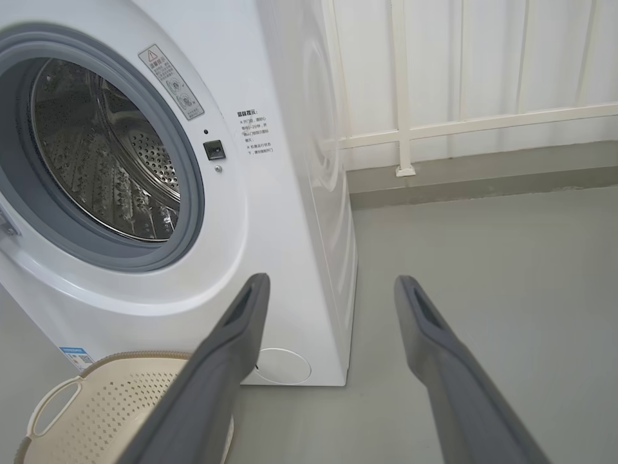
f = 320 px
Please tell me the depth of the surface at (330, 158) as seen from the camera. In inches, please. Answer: Depth: 21.4 inches.
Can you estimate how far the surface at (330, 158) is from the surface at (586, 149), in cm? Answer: The distance is about 109.3 centimetres.
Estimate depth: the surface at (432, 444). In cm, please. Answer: Somewhere near 44.9 centimetres.
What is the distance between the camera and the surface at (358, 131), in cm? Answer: It's roughly 113.5 centimetres from the lens.
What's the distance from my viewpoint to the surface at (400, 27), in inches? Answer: The camera is 36.0 inches from the surface at (400, 27).
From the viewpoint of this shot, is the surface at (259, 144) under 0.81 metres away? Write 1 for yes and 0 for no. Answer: 1
